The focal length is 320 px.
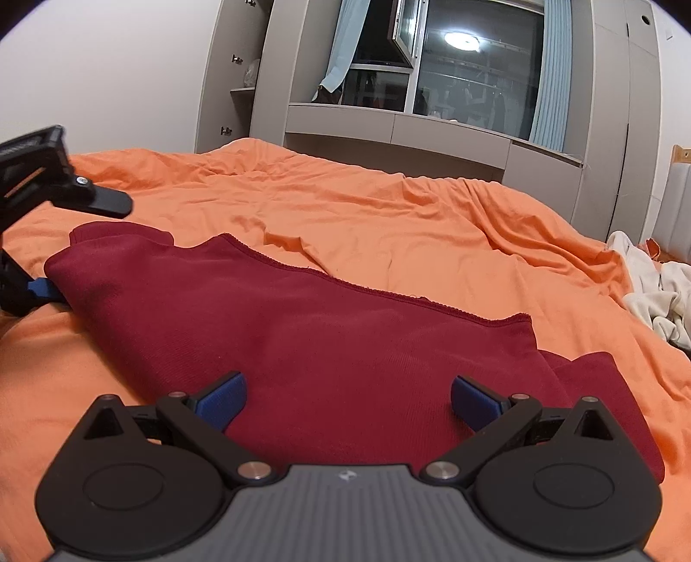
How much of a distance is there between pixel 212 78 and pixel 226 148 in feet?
3.425

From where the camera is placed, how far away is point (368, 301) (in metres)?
0.324

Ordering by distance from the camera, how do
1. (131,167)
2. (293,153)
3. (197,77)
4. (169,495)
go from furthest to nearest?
(197,77)
(293,153)
(131,167)
(169,495)

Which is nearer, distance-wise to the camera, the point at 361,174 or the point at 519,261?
the point at 519,261

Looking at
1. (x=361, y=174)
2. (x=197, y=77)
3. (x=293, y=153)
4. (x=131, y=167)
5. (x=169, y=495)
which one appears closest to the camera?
(x=169, y=495)

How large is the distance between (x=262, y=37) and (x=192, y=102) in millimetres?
879

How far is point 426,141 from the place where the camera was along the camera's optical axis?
161.2 centimetres

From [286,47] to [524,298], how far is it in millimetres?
2124

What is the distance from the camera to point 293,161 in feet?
4.052

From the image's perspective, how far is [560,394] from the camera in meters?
0.166

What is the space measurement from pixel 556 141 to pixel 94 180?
2.495 meters

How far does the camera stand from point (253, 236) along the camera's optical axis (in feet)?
1.770

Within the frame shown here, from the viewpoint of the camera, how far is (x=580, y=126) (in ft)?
4.495

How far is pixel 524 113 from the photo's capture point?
200.2 centimetres

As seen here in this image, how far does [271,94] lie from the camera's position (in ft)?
5.700

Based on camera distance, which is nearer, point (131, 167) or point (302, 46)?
point (131, 167)

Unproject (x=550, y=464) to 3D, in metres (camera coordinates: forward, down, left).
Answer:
(0.051, 0.034, -0.042)

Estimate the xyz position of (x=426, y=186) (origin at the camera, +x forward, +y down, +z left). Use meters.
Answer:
(0.915, -0.347, -0.236)

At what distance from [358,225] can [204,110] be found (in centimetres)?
181.3

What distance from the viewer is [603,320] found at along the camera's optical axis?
1.127 feet

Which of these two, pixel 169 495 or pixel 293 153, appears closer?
pixel 169 495

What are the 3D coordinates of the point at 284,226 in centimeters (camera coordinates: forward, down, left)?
(61.3, -14.6, 12.7)

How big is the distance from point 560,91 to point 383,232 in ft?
6.970
